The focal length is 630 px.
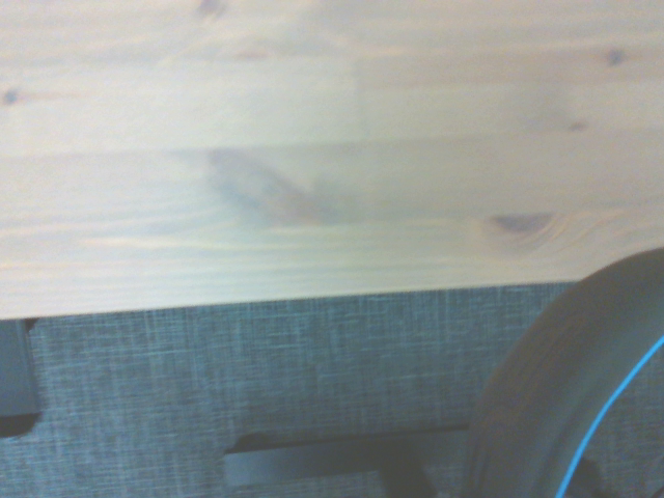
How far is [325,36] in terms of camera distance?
0.343 meters

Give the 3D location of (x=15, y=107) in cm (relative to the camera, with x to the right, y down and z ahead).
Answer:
(-16.7, -7.1, 33.2)

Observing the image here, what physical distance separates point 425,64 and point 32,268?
0.787ft

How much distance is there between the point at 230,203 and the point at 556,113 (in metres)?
0.190

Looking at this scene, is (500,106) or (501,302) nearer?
(500,106)

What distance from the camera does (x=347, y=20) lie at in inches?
13.51

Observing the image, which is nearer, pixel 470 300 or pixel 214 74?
pixel 214 74

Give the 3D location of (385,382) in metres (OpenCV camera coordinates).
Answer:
(0.094, 0.253, 1.145)

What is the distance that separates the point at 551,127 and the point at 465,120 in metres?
0.050

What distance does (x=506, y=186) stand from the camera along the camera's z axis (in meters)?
0.362

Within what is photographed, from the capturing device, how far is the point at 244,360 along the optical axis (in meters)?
1.117

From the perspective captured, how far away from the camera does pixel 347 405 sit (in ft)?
3.752

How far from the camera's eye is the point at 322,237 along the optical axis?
0.354 meters

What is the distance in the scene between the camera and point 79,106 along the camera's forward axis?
33.5cm

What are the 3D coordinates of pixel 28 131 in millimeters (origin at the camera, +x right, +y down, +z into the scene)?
(-160, -59, 334)

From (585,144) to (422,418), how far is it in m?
0.884

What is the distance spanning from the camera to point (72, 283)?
0.343 meters

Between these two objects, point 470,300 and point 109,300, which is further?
point 470,300

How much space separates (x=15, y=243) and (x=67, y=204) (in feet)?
0.113

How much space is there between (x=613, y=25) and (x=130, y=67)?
0.265 meters

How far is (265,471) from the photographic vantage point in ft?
3.708
